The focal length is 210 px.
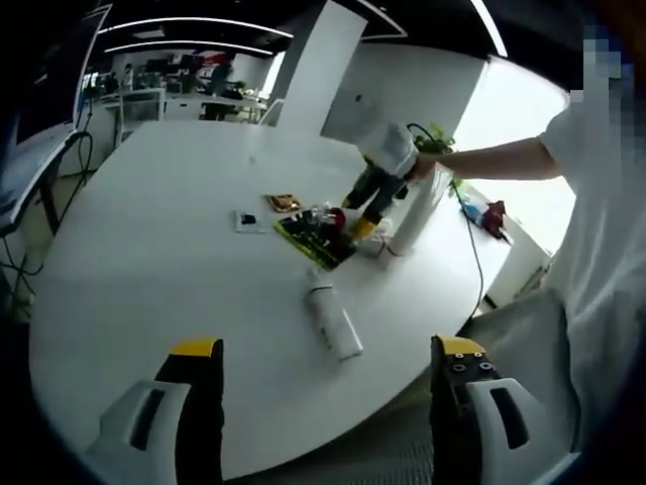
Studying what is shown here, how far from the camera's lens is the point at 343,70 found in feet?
7.730

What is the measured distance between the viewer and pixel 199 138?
0.567 m

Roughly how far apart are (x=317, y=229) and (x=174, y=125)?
33.19 inches

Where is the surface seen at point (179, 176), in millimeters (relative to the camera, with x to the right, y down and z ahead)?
(-313, -139, 356)

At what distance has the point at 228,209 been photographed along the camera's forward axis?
33.0 cm

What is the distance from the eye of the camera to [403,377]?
0.198 meters

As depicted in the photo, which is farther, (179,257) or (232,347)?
(179,257)

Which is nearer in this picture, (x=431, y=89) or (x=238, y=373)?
(x=238, y=373)

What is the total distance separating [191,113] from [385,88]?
2.744m

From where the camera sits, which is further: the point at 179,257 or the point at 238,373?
the point at 179,257

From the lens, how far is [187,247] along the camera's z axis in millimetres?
237

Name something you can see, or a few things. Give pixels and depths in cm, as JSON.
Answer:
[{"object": "white tube bottle", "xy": [332, 321], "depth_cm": 20.4}]

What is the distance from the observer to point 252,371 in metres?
0.158

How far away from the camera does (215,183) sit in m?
0.380

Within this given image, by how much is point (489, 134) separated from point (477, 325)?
2590 millimetres

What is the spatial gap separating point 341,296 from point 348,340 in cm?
8.2

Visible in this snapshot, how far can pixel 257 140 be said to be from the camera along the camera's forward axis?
71.1 cm

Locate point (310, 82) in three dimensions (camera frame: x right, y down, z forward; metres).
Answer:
(-0.237, -2.172, 2.311)
